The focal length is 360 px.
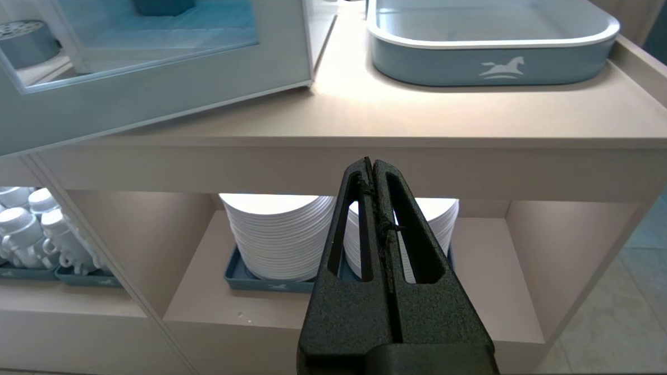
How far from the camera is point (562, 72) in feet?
1.54

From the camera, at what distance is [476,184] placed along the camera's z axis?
45.1 centimetres

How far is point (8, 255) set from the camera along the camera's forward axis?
0.90m

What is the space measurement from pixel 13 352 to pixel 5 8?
0.91 m

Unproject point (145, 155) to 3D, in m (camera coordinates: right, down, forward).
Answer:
(-0.240, -0.041, 0.473)

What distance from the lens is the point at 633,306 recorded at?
3.877 feet

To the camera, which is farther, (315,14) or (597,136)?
(315,14)

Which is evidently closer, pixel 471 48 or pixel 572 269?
pixel 471 48

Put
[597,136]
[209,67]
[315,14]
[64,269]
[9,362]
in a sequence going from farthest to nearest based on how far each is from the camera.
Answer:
[9,362] → [64,269] → [315,14] → [209,67] → [597,136]

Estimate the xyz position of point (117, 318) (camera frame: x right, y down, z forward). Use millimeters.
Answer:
(-490, 297, 833)

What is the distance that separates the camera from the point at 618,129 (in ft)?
1.31

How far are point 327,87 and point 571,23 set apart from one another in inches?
16.25

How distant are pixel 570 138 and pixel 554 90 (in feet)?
0.36

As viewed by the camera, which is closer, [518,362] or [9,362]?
[518,362]

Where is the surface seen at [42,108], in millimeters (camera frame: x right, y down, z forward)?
(-323, -87, 412)

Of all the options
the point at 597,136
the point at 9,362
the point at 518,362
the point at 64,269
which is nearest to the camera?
the point at 597,136

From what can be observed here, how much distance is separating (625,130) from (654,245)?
1.32 m

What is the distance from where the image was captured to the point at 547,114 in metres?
0.43

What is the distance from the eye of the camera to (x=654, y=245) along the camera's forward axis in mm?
1334

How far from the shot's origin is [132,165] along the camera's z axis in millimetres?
488

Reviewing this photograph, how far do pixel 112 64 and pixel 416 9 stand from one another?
0.55m

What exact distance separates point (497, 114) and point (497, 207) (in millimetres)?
568

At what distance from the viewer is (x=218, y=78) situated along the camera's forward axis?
1.542 ft
